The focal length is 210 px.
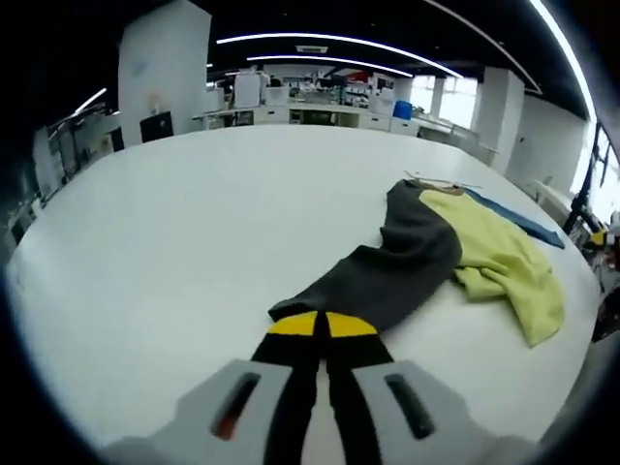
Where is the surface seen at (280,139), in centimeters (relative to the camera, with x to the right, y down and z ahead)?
(-13.2, -30.0, 64.1)

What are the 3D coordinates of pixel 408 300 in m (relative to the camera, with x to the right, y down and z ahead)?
(0.076, 0.063, 0.156)

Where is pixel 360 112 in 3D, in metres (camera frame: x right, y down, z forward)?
(0.470, -1.298, 2.033)

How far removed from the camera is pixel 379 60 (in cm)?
472.2

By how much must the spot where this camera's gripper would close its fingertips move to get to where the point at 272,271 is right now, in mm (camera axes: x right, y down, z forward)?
(-45, -5, 80)

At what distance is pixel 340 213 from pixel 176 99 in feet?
8.707

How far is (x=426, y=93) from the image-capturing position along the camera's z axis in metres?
4.969

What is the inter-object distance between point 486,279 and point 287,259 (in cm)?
25.1

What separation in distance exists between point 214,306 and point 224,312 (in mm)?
12

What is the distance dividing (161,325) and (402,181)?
1.390 ft

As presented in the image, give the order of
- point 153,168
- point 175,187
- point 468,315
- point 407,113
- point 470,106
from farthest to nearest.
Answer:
point 470,106, point 407,113, point 153,168, point 175,187, point 468,315

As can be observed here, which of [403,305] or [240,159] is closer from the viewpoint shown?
[403,305]

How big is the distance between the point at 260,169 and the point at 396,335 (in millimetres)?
396

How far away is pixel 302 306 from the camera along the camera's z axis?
0.145m

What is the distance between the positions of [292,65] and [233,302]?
22.238 ft

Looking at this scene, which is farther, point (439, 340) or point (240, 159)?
point (240, 159)

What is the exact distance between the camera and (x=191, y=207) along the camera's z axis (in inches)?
11.33

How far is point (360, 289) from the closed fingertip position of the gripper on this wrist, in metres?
0.049

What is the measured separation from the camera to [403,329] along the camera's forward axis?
0.156 m

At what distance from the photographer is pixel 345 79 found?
195.99 inches

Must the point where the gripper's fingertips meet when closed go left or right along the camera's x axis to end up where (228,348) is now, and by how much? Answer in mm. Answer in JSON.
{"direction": "left", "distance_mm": 71}

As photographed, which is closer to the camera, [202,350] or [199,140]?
[202,350]

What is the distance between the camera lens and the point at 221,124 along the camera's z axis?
7.688 ft

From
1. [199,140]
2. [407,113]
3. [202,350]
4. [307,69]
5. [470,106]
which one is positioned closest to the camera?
[202,350]

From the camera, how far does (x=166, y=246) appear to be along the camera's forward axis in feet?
0.702

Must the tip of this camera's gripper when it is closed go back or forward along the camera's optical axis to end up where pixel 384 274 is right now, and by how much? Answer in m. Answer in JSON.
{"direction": "forward", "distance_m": 0.048}

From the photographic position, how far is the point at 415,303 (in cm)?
15.8
